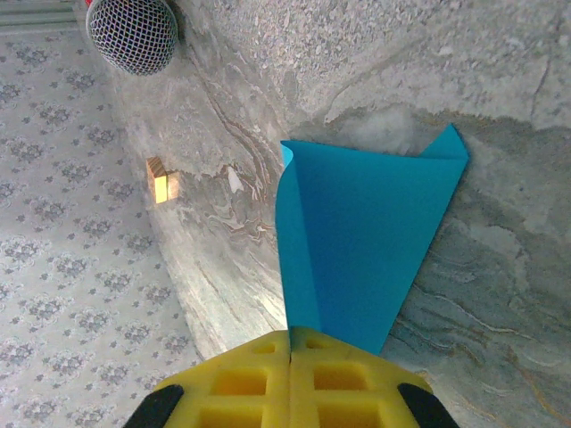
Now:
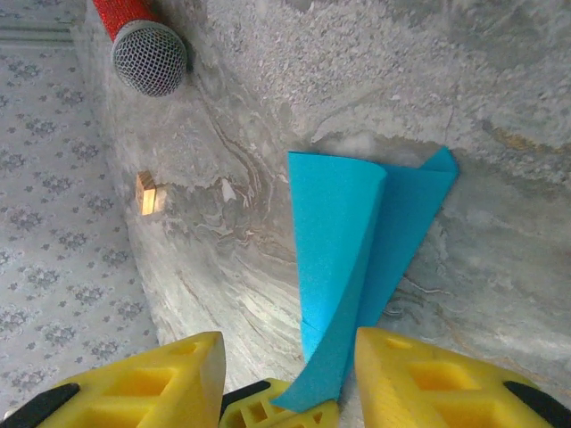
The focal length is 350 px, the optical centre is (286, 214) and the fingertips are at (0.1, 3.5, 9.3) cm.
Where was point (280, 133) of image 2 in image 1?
[286, 111]
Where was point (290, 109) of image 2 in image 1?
[296, 79]
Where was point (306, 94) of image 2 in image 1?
[314, 58]
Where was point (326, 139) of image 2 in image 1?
[345, 118]
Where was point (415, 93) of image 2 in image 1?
[479, 41]
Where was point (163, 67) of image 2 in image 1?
[147, 38]
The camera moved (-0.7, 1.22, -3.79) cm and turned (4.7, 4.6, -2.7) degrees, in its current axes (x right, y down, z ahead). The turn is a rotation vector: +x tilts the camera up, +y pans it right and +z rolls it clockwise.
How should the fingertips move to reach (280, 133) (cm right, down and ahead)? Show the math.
Match in image 1: (286, 111)
Lens distortion: small
Without the rotation = (286, 111) rotated by (-4.7, -4.6, 2.7) degrees = (262, 141)
Disparity in x = 262 - 280 = -18 px
Pixels from centre = 262 - 286 = -24 px
Depth = (focal length × move right - pixels from centre × move ahead) / disparity = (350 × (-0.7) - (-24) × (-3.79)) / (-18) = (-245 - 90.96) / (-18) = -335.96 / (-18) = 18.7 cm
Right of the camera = (x - centre x) × depth / focal length = (280 - 286) × 18.7 / 350 = -0.3 cm
Down from the camera = (y - centre y) × depth / focal length = (133 - 214) × 18.7 / 350 = -4.3 cm
From the fingertips = (right, down, depth) - fingertips = (-0.3, -4.3, 18.7) - (0.1, 3.5, 9.3) = (-0.4, -7.8, 9.4) cm
Between the fingers? no
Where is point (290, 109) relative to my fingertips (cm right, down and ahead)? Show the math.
Match in image 1: (296, 79)
Lens distortion: small
Without the rotation = (296, 79) rotated by (-4.7, -4.6, 2.7) degrees = (274, 111)
Disparity in x = 274 - 290 = -16 px
Pixels from centre = 274 - 286 = -12 px
Depth = (focal length × move right - pixels from centre × move ahead) / disparity = (350 × (-0.7) - (-12) × (-3.79)) / (-16) = (-245 - 45.48) / (-16) = -290.48 / (-16) = 18.2 cm
Right of the camera = (x - centre x) × depth / focal length = (290 - 286) × 18.2 / 350 = 0.2 cm
Down from the camera = (y - centre y) × depth / focal length = (109 - 214) × 18.2 / 350 = -5.5 cm
From the fingertips = (right, down, depth) - fingertips = (0.2, -5.5, 18.2) - (0.1, 3.5, 9.3) = (0.1, -9.0, 8.9) cm
Between the fingers? no
